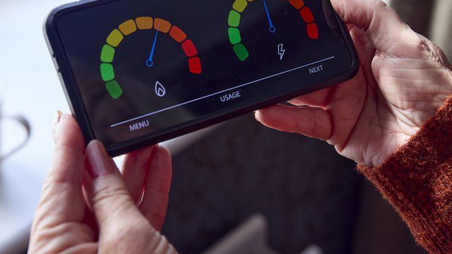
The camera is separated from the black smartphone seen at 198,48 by 524 mm.
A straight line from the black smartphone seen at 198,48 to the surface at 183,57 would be 10 mm long.
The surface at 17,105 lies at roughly 656 mm from the camera.
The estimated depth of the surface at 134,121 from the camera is 503 mm.
